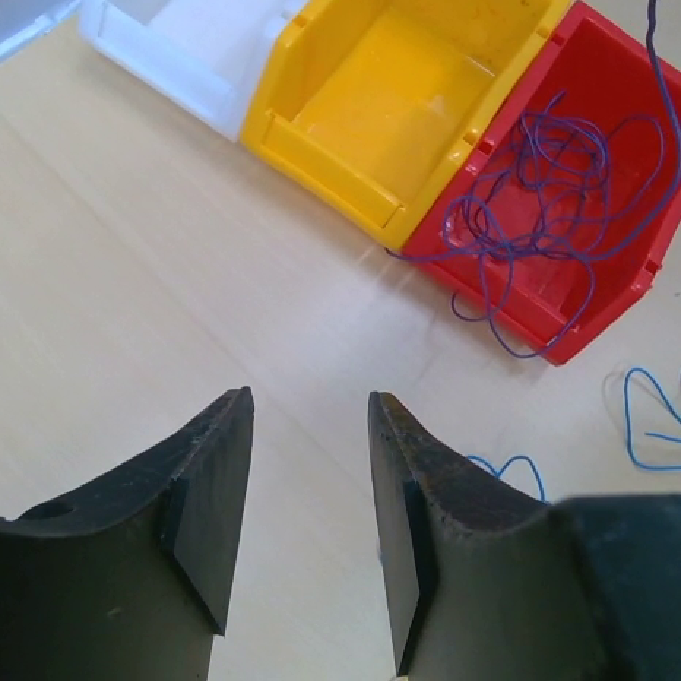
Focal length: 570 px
Operator: how far the yellow bin at pixel x=390, y=75 from gripper fingers
Robot: That's about 12.4 inches.
Operator: Would you say the white bin at pixel x=192, y=37 is left or right of the gripper?
Robot: Pretty sure it's left.
Operator: What's the approach distance from the fingertips to the white bin at pixel x=192, y=37?
Robot: Around 12.3 inches to go.
